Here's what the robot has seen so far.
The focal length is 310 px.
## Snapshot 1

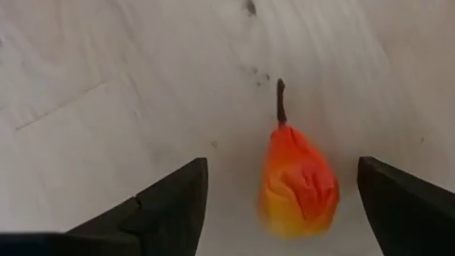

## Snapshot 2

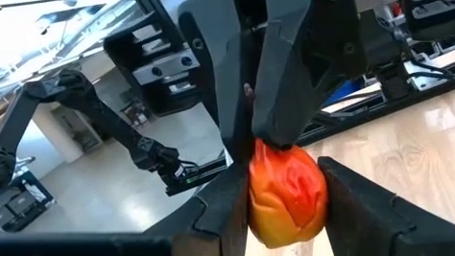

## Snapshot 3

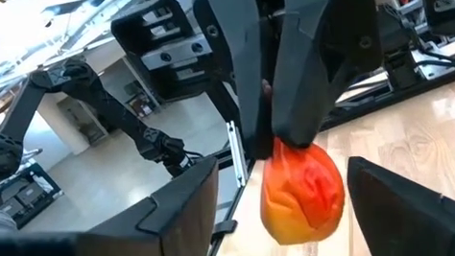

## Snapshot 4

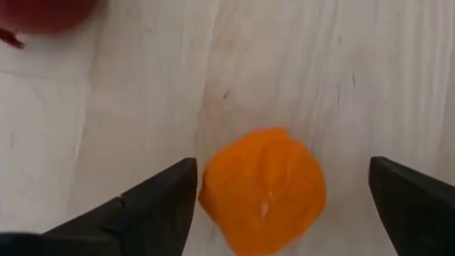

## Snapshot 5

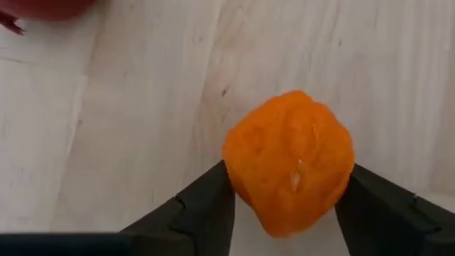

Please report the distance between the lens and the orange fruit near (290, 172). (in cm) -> About 8.3cm
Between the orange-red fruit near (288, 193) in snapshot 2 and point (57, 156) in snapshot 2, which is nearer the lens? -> The orange-red fruit near (288, 193) in snapshot 2
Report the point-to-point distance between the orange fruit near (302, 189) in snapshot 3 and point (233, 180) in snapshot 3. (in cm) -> About 63.6cm
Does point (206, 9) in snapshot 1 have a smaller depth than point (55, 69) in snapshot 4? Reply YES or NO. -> YES
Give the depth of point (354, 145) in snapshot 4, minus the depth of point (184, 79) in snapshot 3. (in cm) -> -7.5cm
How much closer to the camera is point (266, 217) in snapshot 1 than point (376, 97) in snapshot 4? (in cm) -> 2.3cm
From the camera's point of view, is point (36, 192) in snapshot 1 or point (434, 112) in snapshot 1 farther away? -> Point (36, 192) in snapshot 1
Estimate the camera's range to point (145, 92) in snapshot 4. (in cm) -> About 13.0cm
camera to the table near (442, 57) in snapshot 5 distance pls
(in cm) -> About 11.7cm
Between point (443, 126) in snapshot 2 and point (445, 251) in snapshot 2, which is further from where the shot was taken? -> Point (443, 126) in snapshot 2
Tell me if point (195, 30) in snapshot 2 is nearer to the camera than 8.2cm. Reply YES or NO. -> NO
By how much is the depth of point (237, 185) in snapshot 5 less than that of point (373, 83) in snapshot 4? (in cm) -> 2.8cm
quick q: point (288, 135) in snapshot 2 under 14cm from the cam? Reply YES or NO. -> YES
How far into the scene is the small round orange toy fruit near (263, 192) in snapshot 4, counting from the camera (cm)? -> About 9.3cm
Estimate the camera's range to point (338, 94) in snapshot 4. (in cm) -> About 11.9cm
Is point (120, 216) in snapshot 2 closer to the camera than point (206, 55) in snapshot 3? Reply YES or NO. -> NO
